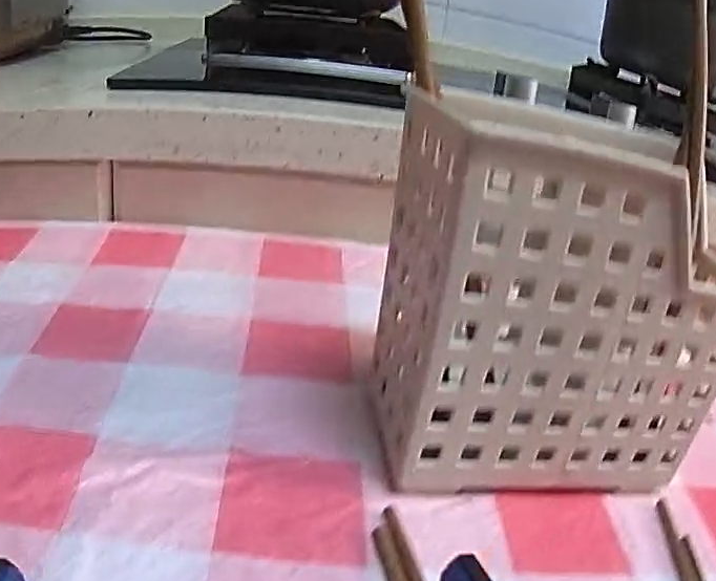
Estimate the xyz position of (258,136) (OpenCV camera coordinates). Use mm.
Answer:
(-65, -107, 435)

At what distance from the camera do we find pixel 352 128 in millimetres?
439

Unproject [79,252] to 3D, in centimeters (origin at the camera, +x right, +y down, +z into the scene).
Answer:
(-19.1, -3.1, 42.3)

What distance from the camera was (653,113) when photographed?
2.230 feet

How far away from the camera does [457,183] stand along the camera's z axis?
0.655 feet

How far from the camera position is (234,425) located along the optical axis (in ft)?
0.913

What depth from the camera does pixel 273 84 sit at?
0.512 meters

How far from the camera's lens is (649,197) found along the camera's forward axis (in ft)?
0.674

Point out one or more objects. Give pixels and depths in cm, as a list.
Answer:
- red-checked tablecloth (66, 468): 23.5 cm
- cream perforated basket (540, 310): 22.1 cm

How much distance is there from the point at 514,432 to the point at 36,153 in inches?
14.75

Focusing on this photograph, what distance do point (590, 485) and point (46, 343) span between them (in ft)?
0.918

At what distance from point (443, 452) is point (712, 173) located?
0.534m

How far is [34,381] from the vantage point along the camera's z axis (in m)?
0.283

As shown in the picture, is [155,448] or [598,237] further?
[155,448]

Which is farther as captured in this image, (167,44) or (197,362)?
(167,44)

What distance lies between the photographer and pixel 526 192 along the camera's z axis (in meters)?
0.200

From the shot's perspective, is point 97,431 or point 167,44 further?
point 167,44

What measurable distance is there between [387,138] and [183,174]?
14.9 centimetres
